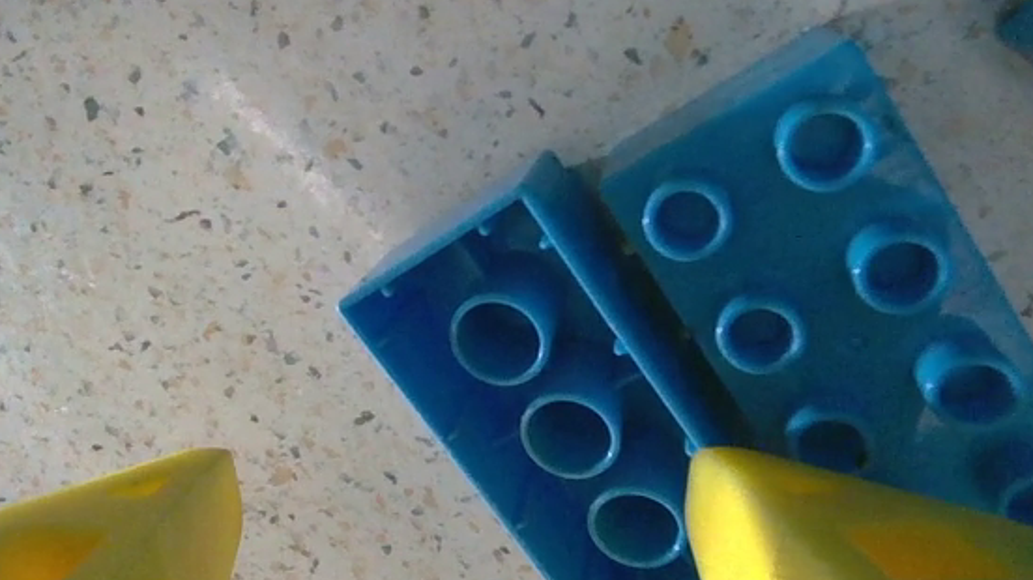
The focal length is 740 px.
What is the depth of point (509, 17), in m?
0.103
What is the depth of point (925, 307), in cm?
7.7
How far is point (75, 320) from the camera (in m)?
0.145
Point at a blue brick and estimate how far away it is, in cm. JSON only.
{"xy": [785, 212], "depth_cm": 8.0}
